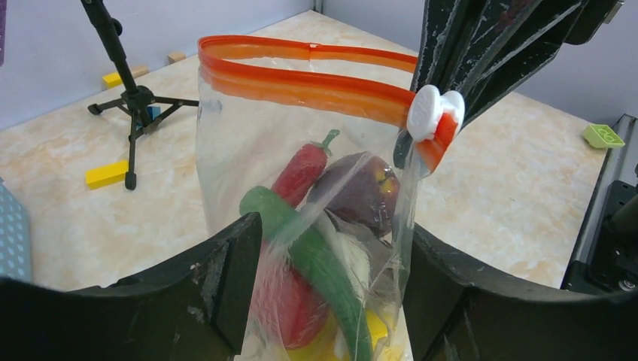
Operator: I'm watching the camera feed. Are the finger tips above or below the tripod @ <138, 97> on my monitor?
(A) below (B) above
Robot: (A)
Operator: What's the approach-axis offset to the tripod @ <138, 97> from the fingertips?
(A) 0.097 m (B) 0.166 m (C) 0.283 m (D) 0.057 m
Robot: (C)
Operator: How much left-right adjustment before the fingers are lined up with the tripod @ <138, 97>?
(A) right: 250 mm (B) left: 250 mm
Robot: (B)
